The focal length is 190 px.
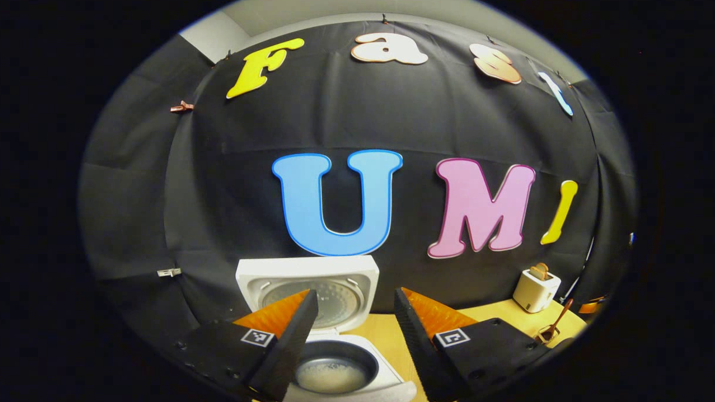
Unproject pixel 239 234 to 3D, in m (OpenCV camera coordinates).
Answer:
(-0.396, 0.126, 0.528)

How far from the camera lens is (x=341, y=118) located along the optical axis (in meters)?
0.43

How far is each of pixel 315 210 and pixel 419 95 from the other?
1.455ft

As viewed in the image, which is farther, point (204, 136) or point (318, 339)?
point (204, 136)

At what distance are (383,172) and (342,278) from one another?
0.941 ft

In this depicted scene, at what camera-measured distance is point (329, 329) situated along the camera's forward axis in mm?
326

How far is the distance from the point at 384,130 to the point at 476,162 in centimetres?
25.0

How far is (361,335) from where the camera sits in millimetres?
491

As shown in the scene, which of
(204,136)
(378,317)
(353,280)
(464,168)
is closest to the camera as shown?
(353,280)

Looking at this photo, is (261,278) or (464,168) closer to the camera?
(261,278)

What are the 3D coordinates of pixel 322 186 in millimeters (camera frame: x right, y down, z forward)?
(-89, -42, 467)

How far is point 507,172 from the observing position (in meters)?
0.39

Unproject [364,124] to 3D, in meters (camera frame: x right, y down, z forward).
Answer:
(0.018, -0.216, 0.430)

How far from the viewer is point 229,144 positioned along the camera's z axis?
18.68 inches

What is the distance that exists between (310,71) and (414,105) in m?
0.33

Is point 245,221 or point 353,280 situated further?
point 245,221

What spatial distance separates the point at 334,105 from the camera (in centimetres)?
43.3

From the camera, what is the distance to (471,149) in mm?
398

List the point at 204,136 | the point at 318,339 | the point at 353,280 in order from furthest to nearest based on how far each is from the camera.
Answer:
the point at 204,136
the point at 318,339
the point at 353,280

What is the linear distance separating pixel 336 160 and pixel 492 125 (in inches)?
17.61

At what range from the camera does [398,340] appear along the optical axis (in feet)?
1.46

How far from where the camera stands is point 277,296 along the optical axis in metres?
0.26

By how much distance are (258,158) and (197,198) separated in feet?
1.06
